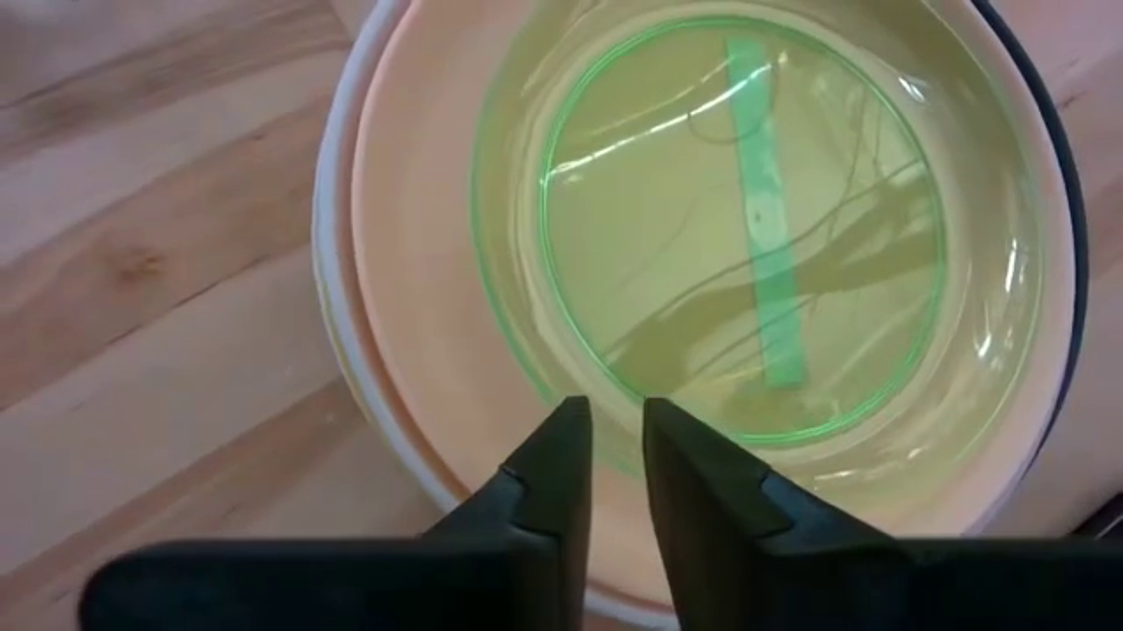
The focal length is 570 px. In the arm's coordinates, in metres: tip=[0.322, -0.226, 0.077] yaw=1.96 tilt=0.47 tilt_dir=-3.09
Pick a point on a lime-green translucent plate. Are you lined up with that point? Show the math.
Lime-green translucent plate: pixel (755, 228)
Going straight down, the gripper lands at: (557, 399)
Gap right in the image ≈ 0.052 m
Gap up in the image ≈ 0.050 m
Image right, in the arm's axes = (cos(yaw), sin(yaw)) = (cos(1.96), sin(1.96)) = (-0.379, 0.925)
Image up, in the arm's axes = (-sin(yaw), cos(yaw)) = (-0.925, -0.379)
Move = gap right * image right + gap up * image up = 0.052 * (-0.379, 0.925) + 0.050 * (-0.925, -0.379) = (-0.066, 0.029) m
Target = tip + move = (0.322, -0.226) + (-0.066, 0.029) = (0.256, -0.197) m
Length of the move = sqrt((-0.066)^2 + 0.029^2) = 0.072 m
Lined up (within 0.02 m)? 0.072 >= 0.02, so no
